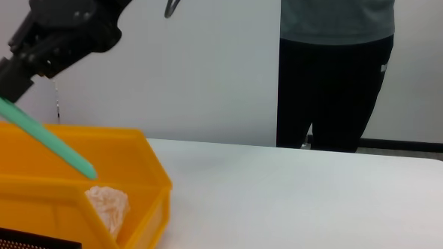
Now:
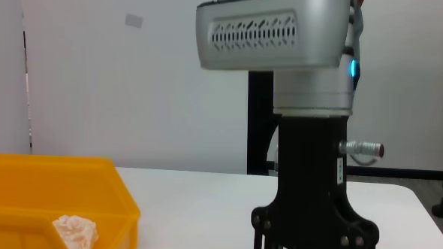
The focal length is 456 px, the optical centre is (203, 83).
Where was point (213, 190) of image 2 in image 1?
[243, 163]
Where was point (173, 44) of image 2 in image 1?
[201, 13]
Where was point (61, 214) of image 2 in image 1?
[93, 185]
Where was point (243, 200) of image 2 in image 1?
[273, 173]
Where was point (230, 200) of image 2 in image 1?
[260, 173]
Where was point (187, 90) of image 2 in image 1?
[215, 61]
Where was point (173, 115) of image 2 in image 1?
[201, 86]
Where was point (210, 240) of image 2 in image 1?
[242, 213]
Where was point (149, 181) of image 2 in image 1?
[178, 153]
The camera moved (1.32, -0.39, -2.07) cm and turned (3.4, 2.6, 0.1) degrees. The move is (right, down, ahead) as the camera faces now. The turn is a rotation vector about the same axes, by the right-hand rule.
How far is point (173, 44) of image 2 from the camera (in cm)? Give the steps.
Match in image 1: (201, 13)
Lens distortion: small
Without the rotation = (201, 13) rotated by (-3.4, -2.6, -0.1) degrees = (180, 40)
Parallax in x = 180 - 173 = 7 px, too small to triangulate
Depth by eye: about 79.7 cm
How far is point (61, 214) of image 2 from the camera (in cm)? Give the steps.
Match in image 1: (93, 185)
Lens distortion: small
Without the rotation = (93, 185) rotated by (-3.4, -2.6, -0.1) degrees = (69, 215)
Parallax in x = 69 - 61 = 8 px, too small to triangulate
Depth by eye: about 50.7 cm
